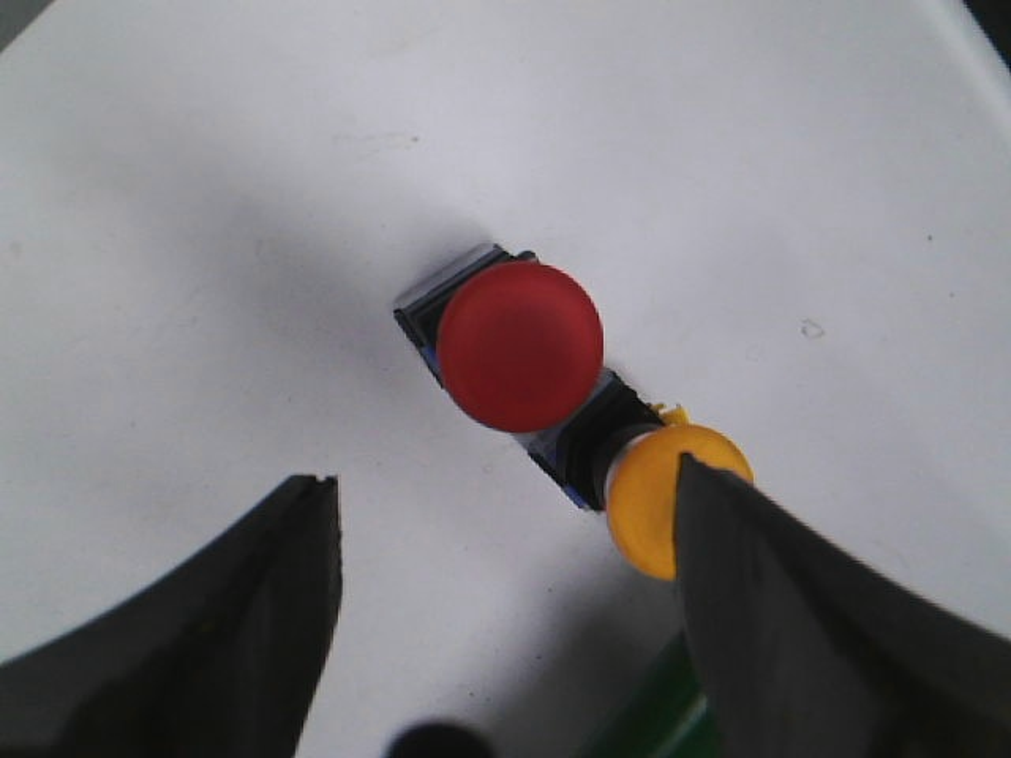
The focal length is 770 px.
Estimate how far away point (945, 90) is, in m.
0.275
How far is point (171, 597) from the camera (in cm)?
8.2
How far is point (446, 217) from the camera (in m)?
0.238
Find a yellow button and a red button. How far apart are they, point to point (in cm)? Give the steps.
Yellow button: at (643, 482), depth ~ 18.7 cm
Red button: at (522, 332), depth ~ 17.2 cm
Offset across the image ~ 4.7 cm
Depth offset = 18.7 - 17.2 = 1.5 cm
Straight-line distance = sqrt(offset across the image**2 + depth offset**2) = sqrt(4.7**2 + 1.5**2) = 4.9 cm
